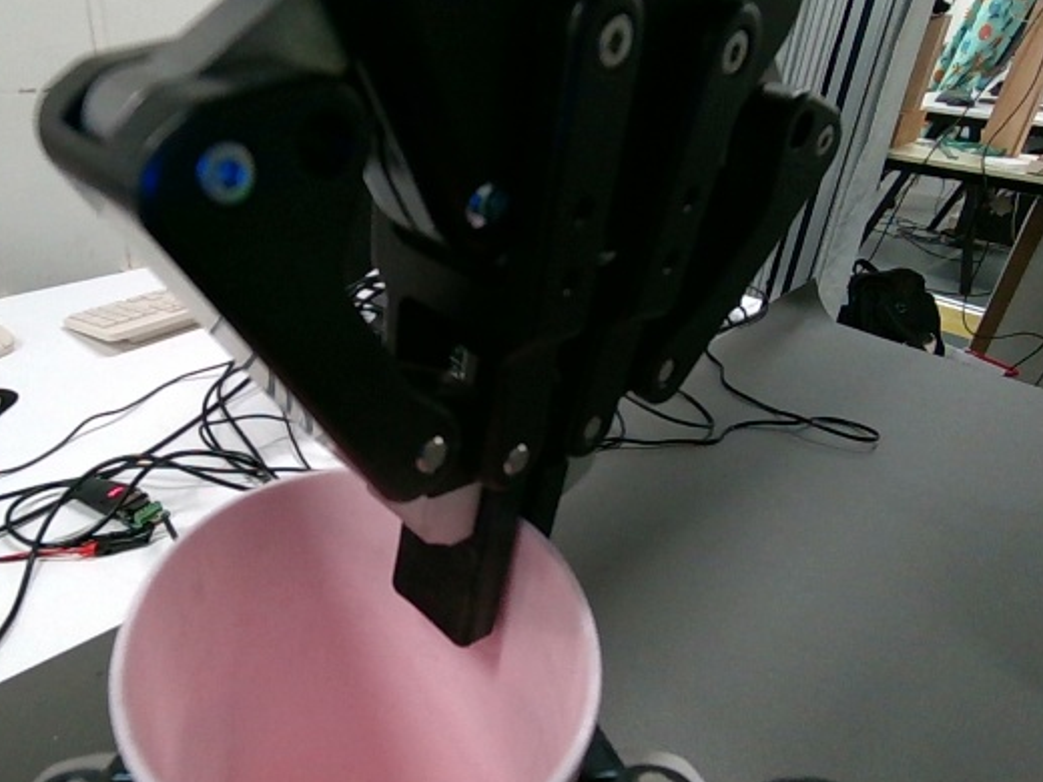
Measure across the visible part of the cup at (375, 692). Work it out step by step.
Actual size ≈ 6.7 cm
Edges: (111, 692), (598, 692)
Size in pixels = 598 − 111 = 487 px
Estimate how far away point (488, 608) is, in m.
0.135
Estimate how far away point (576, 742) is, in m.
0.106
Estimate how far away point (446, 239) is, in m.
0.099
